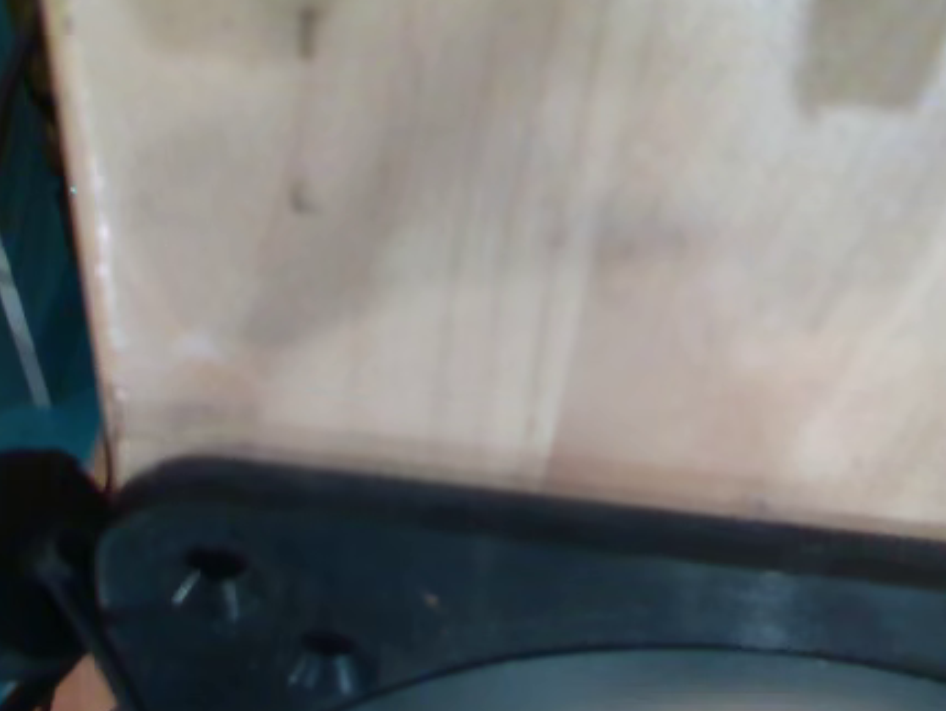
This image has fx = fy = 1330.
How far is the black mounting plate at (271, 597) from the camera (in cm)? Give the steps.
True size ~ 7.4 cm
Edges: (125, 657), (849, 532)
Apparent size = sqrt((849 - 125)**2 + (657 - 532)**2) = 735 px
Depth = focal length * true size / apparent size = 1330 * 7.4 / 735 = 13.4 cm
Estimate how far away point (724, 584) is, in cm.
12.4
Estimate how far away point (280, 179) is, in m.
0.10
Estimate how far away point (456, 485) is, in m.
0.13
